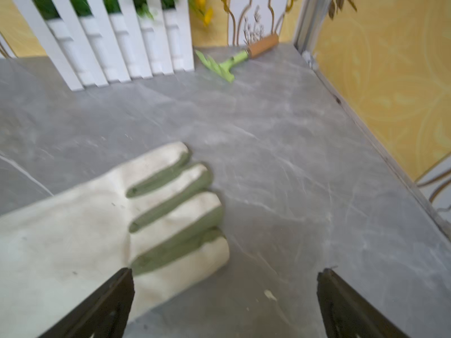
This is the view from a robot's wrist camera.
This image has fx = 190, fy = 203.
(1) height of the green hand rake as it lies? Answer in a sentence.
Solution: Its top is 2.3 cm up.
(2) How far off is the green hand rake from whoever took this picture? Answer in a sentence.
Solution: It's roughly 34.4 cm from the lens.
